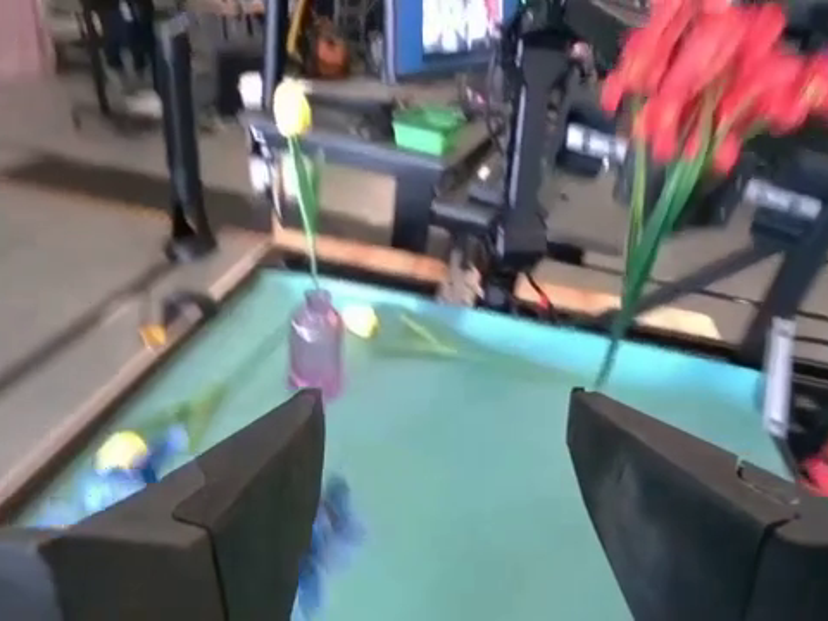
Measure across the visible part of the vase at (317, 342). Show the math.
Real span ≈ 5.8 cm
Opposite edges: (289, 342), (341, 343)
Span in the image = sqrt((341 - 289)^2 + (343 - 342)^2) = 52 px
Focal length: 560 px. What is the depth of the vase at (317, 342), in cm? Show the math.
Distance = focal length * real span / span in the image = 560 * 5.8 / 52 = 62.5 cm
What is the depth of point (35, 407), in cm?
177.0
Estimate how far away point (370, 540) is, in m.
0.501
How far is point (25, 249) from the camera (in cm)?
258.7
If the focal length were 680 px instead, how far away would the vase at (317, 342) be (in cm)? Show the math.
Distance = focal length * real span / span in the image = 680 * 5.8 / 52 = 75.8 cm
